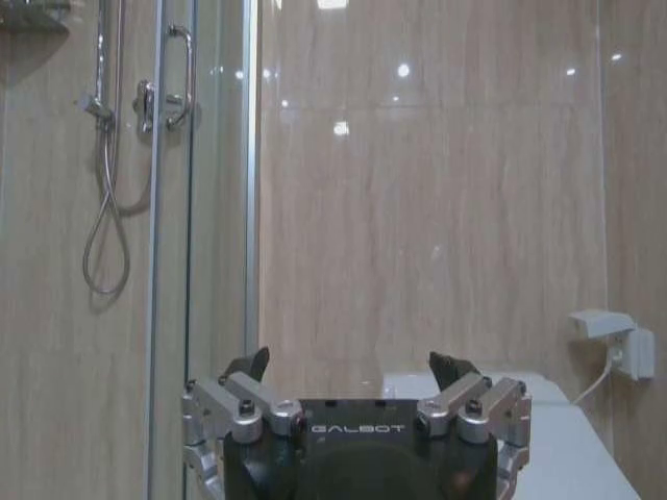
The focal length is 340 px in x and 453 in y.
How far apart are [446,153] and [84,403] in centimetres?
112.1

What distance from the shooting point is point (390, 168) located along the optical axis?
104.6 centimetres

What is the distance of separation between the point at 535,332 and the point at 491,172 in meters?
0.396

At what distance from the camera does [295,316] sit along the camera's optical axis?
1.058 m

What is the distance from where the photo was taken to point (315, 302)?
1.072 m

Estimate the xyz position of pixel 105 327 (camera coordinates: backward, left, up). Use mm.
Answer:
(-877, 601, -141)

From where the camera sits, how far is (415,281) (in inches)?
42.26

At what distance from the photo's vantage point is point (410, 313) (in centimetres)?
107.3

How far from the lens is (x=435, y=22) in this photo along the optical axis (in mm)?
1016

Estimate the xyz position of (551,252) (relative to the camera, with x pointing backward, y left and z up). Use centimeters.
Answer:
(-101.8, -64.5, 0.6)

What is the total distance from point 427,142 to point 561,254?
468 mm

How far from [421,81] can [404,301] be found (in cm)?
49.8

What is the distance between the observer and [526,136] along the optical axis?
96.1cm

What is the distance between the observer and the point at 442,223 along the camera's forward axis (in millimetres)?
1059

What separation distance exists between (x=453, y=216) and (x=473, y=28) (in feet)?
1.371

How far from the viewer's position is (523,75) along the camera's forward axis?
991mm

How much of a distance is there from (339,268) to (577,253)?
0.708 m

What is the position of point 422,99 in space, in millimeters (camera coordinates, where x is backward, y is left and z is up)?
(-981, -246, 338)
